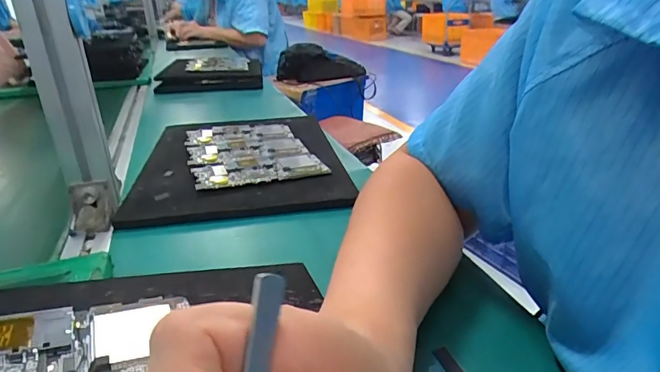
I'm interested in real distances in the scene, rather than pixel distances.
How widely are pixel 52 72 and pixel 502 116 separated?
382 millimetres

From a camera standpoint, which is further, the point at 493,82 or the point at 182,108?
the point at 182,108

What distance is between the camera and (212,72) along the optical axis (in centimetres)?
101.0

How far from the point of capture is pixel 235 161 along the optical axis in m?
0.543

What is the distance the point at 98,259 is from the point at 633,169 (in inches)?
14.42

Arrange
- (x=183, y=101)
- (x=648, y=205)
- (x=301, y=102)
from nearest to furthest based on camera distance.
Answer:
(x=648, y=205)
(x=183, y=101)
(x=301, y=102)

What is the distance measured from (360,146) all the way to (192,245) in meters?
0.879

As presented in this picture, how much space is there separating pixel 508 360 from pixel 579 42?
0.194 meters

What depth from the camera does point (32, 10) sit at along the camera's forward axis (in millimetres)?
369

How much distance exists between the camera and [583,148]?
23.1 cm

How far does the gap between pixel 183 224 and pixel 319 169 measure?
17.1cm

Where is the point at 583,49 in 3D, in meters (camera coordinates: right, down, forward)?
(0.125, -0.068, 0.220)

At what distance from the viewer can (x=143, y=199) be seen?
0.473 metres

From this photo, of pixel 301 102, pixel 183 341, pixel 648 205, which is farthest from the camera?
pixel 301 102

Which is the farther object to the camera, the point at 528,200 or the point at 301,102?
the point at 301,102

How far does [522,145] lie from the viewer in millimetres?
258

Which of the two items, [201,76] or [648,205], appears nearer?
[648,205]

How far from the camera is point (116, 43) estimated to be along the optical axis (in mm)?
1009

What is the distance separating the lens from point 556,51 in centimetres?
23.1

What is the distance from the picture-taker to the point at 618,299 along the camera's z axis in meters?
0.231

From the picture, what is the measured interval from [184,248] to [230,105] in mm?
619

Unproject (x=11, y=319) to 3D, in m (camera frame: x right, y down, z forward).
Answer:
(-0.166, 0.069, 0.231)

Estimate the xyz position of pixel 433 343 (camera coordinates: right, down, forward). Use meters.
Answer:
(0.067, 0.103, 0.289)
